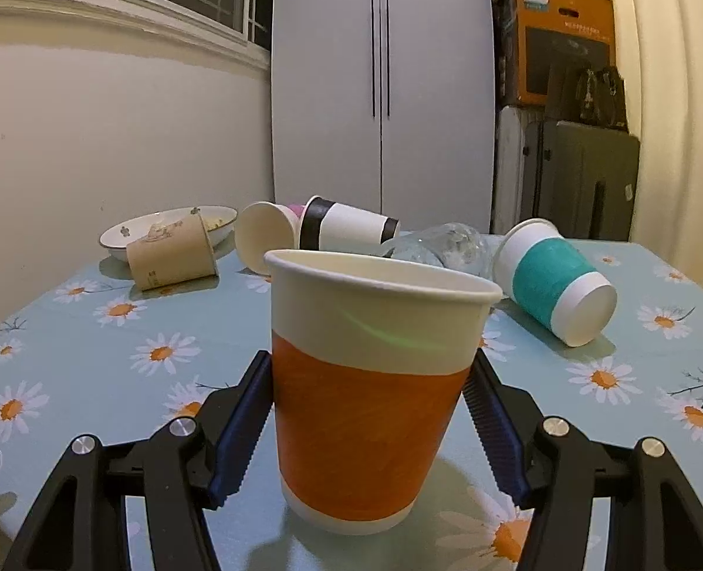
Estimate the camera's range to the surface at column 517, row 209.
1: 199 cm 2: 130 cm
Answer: 2
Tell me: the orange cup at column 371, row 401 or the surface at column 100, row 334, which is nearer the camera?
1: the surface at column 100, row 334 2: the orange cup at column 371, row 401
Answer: 2
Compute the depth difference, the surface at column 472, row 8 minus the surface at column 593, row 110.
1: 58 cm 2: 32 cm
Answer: 2
